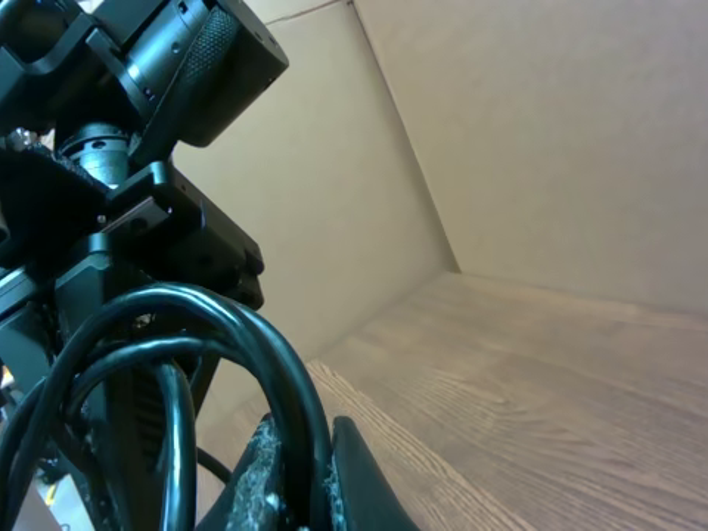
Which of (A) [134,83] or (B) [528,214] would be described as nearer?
(A) [134,83]

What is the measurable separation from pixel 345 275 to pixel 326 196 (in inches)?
7.32

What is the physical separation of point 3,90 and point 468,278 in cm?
100.1

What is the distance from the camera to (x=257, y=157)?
101.9cm

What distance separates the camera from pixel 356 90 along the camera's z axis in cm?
106.3

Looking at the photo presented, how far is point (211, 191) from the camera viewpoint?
3.263 feet

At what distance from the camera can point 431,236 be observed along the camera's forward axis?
1178 millimetres

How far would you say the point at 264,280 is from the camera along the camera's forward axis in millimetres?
1059

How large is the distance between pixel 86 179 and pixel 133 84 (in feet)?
0.207

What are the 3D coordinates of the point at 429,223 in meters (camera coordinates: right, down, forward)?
(0.181, -0.102, 1.171)

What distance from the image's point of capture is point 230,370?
3.397ft

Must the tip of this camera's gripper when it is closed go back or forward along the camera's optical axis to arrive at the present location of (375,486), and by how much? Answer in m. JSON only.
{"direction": "back", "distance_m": 0.029}

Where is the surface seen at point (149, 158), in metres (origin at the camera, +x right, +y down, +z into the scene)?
(-0.090, -0.047, 0.204)

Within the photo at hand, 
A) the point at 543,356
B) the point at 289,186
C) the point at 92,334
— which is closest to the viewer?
the point at 92,334

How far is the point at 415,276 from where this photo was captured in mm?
1181

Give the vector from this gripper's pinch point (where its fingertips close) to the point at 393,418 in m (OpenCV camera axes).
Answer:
(0.065, 0.200, 0.648)

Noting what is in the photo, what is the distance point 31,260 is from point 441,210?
38.86 inches

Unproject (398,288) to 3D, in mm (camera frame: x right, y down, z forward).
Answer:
(106, 55, 1170)

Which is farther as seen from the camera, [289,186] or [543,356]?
[289,186]

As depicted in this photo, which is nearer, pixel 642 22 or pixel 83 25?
pixel 83 25

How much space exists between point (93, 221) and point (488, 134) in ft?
2.578

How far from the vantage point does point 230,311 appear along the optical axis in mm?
96

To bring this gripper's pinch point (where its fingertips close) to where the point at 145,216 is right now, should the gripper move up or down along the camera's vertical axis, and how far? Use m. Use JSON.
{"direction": "up", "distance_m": 0.051}

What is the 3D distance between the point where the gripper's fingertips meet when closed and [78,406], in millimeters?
78

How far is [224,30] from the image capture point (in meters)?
0.186

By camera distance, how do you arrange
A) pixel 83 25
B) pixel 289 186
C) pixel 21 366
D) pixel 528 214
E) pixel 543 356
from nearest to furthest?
pixel 21 366 → pixel 83 25 → pixel 543 356 → pixel 528 214 → pixel 289 186

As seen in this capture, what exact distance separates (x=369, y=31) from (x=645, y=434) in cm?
87.8
